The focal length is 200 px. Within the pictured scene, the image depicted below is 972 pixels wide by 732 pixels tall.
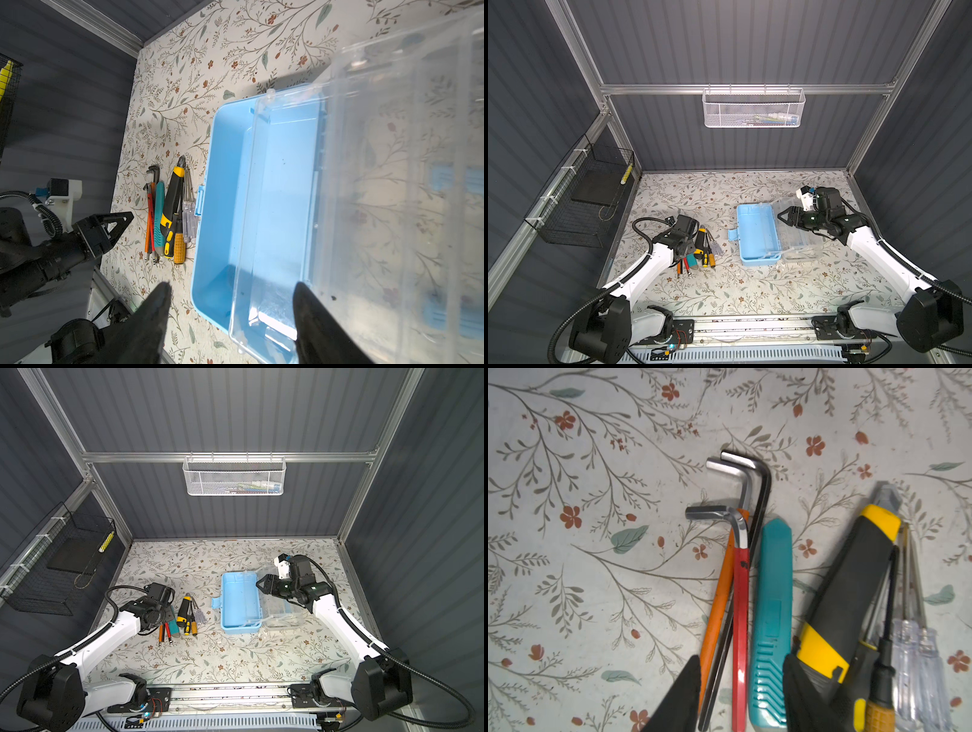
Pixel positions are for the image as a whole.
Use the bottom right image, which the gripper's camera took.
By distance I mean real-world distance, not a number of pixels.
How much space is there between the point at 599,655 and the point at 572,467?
14.6 centimetres

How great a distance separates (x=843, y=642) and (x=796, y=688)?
0.093 m

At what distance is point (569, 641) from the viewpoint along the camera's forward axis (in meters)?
0.172

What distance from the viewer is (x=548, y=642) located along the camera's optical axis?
17.3 centimetres

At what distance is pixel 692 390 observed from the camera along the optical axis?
0.570ft

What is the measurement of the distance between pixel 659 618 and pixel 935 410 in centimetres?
27.9

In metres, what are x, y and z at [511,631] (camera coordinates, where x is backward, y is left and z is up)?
(-0.175, 0.177, -0.061)

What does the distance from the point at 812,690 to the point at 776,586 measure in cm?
8.5

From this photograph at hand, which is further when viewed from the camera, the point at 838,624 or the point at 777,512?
the point at 777,512

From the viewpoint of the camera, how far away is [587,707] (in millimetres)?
169

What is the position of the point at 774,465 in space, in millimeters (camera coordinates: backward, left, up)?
(-167, -37, 65)

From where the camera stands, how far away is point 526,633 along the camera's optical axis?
0.572 feet

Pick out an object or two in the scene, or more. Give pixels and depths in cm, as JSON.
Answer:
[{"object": "yellow knife", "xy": [856, 582], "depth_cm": 14.5}, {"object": "teal knife", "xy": [774, 594], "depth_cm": 15.2}]

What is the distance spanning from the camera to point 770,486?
6.31 inches

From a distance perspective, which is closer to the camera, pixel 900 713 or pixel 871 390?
pixel 900 713

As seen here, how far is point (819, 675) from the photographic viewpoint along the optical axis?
141 mm

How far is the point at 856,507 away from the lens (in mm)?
161
